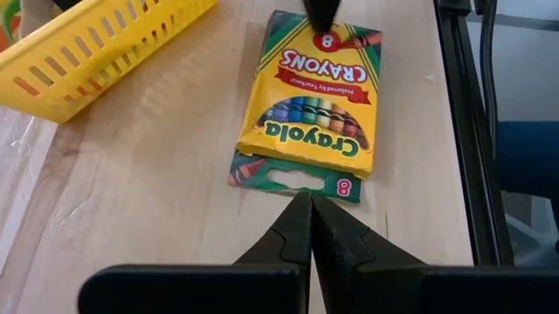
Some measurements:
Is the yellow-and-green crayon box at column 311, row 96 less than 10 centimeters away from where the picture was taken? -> no
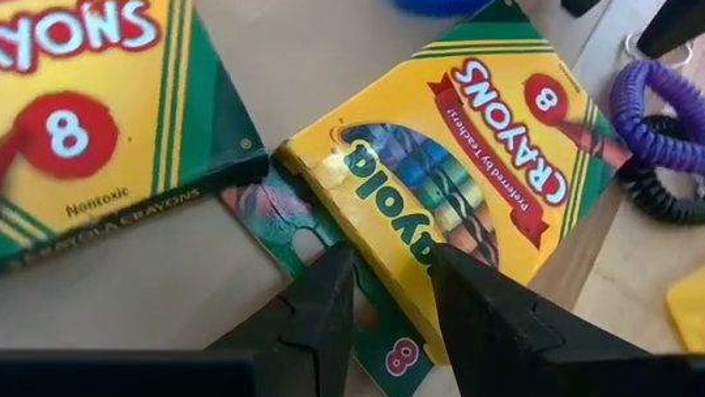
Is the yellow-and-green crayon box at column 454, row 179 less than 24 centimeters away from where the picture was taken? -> yes
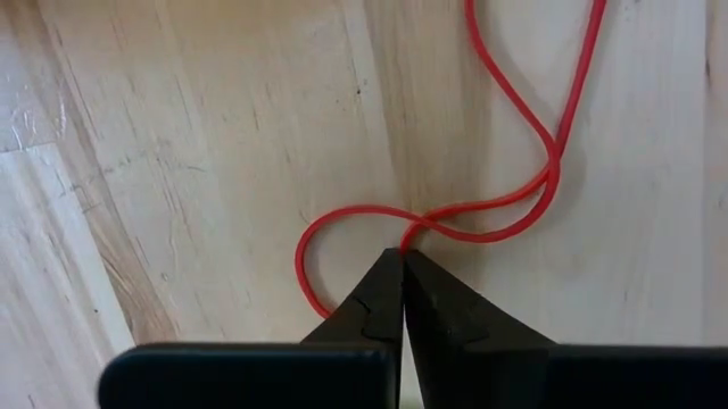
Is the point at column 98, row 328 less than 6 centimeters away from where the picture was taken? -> no
